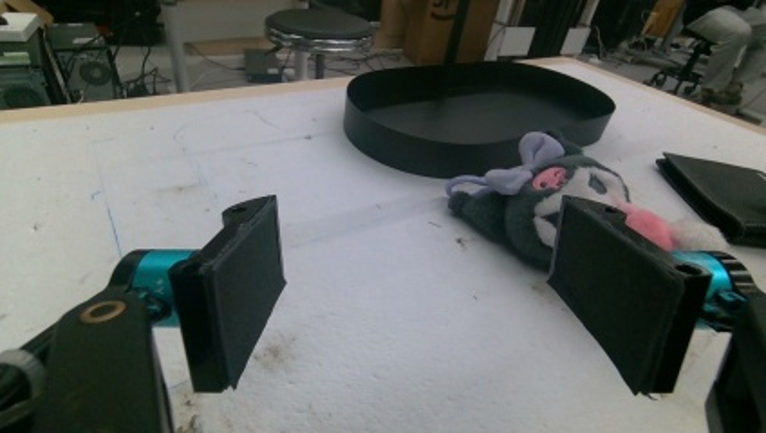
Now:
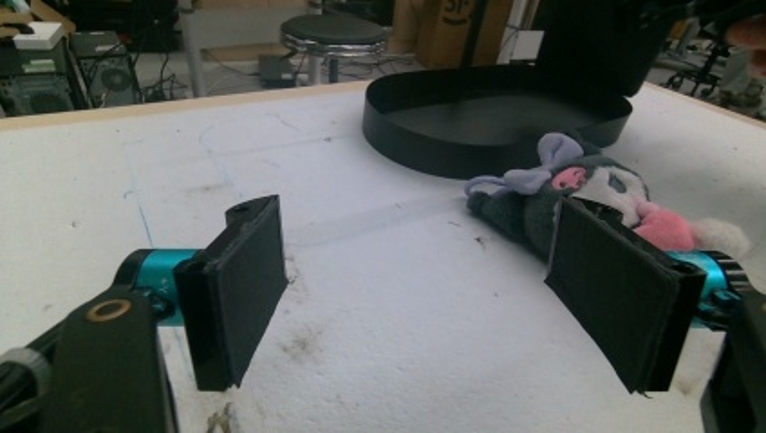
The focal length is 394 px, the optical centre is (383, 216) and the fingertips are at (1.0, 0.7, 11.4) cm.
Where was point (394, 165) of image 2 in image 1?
[375, 164]
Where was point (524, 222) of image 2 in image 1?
[505, 223]
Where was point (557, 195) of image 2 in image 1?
[538, 196]
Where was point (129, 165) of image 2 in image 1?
[98, 164]
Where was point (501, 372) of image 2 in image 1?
[479, 378]
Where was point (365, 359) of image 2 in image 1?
[340, 367]
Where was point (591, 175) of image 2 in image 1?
[572, 176]
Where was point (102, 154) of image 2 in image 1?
[69, 152]
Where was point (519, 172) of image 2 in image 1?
[500, 172]
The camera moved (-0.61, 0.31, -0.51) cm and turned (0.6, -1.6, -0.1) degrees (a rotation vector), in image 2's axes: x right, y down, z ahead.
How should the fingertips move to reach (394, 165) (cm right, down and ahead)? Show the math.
Match in image 1: (375, 164)
Lens distortion: small
Without the rotation = (375, 164) rotated by (-0.6, 1.6, 0.1) degrees = (386, 168)
Shift in x = 386 - 394 = -8 px, too small to triangulate
Estimated depth ≈ 30.4 cm
Right of the camera = (x - centre x) · depth / focal length = (394 - 383) · 30.4 / 394 = 0.8 cm
Down from the camera = (y - centre y) · depth / focal length = (165 - 216) · 30.4 / 394 = -3.9 cm
Offset = (right, down, depth) - fingertips = (0.8, -3.9, 30.4) - (1.0, 0.7, 11.4) = (-0.2, -4.6, 19.0) cm
If I closed now, would that point be between the fingertips? no
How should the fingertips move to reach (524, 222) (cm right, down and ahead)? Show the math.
Match in image 1: (505, 223)
Lens distortion: small
Without the rotation = (505, 223) rotated by (-0.6, 1.6, 0.1) degrees = (517, 227)
Shift in x = 517 - 524 = -7 px, too small to triangulate
Estimated depth ≈ 23.2 cm
Right of the camera = (x - centre x) · depth / focal length = (524 - 383) · 23.2 / 394 = 8.3 cm
Down from the camera = (y - centre y) · depth / focal length = (222 - 216) · 23.2 / 394 = 0.4 cm
Offset = (right, down, depth) - fingertips = (8.3, 0.4, 23.2) - (1.0, 0.7, 11.4) = (7.3, -0.3, 11.8) cm
If I closed now, would that point be between the fingertips? no
